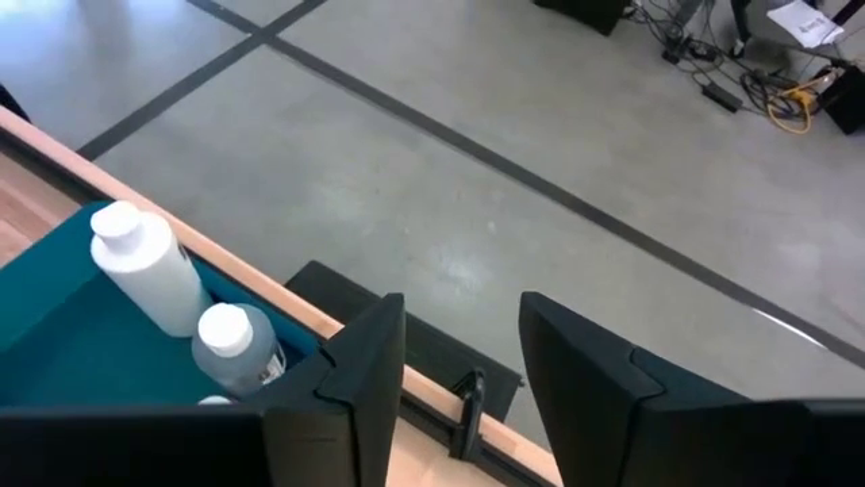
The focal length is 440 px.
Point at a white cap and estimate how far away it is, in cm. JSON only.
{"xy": [223, 322], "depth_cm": 25.8}
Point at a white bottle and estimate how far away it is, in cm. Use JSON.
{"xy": [137, 250], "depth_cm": 29.1}
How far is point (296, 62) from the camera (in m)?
1.81
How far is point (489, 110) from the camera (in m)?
1.84
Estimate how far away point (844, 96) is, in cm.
209.5
